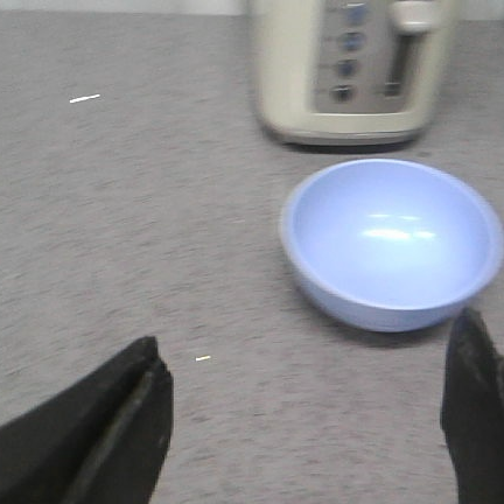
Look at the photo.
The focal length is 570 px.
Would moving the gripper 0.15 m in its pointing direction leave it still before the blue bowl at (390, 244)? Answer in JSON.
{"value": true}
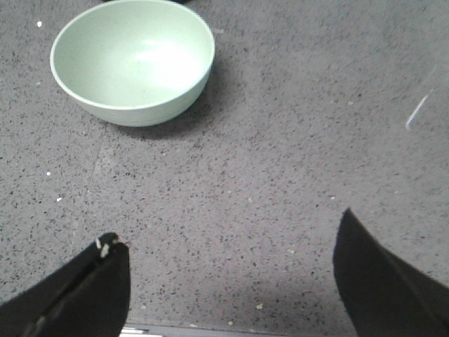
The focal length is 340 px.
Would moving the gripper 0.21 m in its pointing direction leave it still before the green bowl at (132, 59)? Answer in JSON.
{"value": true}
